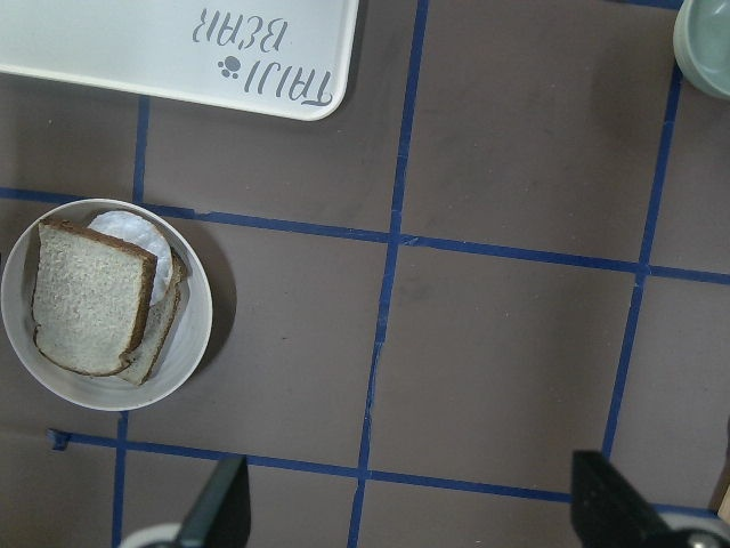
Prompt: Report the distance the plate at x=195, y=344 lies ahead of the fingertips along the gripper's heading. Tell me briefly.
Response: About 0.335 m, forward only.

Prompt: In this wrist-cam shot, is the plate at x=195, y=344 on the left or the right side of the fingers? Tell me briefly.
Response: Confirmed: left.

